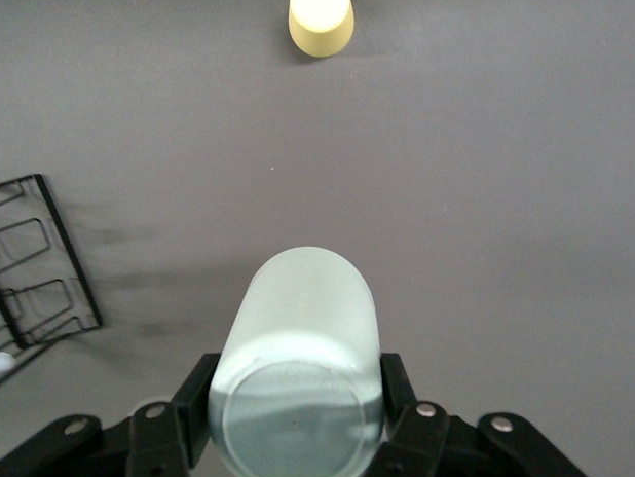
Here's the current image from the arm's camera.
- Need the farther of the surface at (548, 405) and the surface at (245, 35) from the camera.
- The surface at (548, 405)
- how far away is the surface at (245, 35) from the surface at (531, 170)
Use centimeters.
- Approx. 38.9cm
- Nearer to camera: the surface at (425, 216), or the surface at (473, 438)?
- The surface at (473, 438)
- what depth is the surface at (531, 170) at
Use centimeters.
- Approx. 49.8cm
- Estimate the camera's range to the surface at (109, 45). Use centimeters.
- Approx. 47.1cm
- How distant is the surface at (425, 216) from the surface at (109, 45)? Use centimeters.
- Approx. 44.1cm
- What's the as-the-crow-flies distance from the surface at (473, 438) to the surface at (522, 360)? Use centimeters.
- Approx. 54.2cm
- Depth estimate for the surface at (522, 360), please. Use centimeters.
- Approx. 57.1cm
